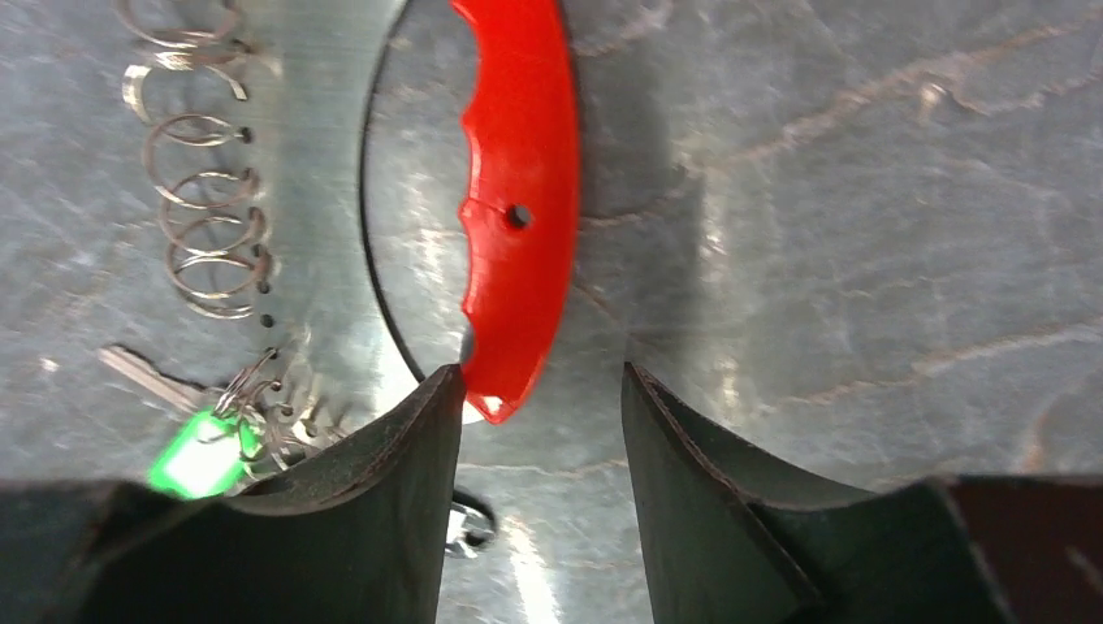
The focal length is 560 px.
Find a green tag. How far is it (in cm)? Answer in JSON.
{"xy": [197, 471], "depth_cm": 17.9}
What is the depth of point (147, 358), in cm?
16.9
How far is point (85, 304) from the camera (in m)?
0.164
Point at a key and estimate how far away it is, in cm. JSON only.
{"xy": [177, 393], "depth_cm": 17.2}
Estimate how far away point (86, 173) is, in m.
0.151
